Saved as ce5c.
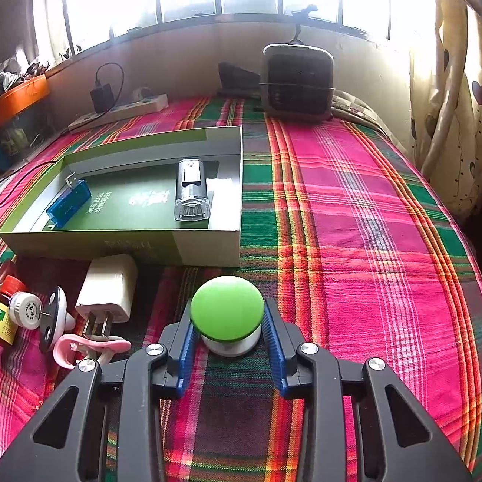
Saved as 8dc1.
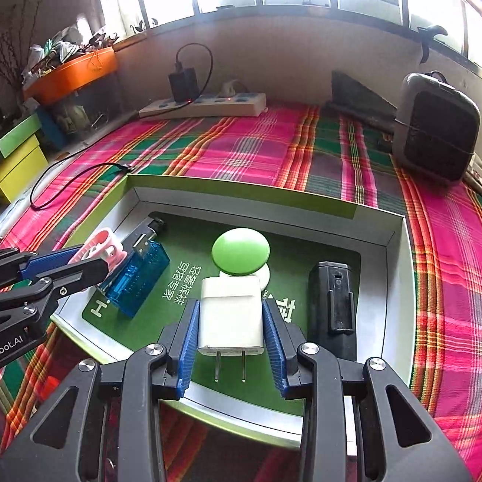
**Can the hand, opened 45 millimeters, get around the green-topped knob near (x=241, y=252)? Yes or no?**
Yes.

